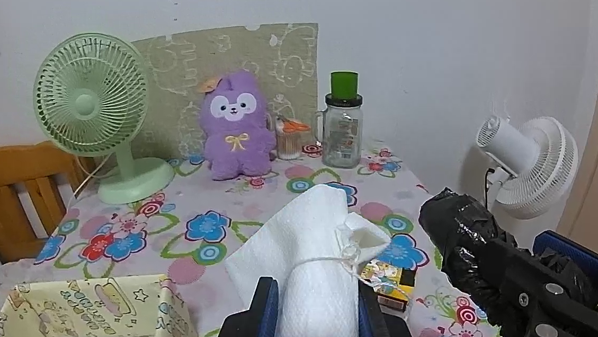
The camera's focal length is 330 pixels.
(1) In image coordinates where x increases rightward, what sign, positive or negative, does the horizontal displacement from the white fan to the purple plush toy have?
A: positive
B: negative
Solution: B: negative
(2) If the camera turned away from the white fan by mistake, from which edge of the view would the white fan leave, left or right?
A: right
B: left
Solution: A: right
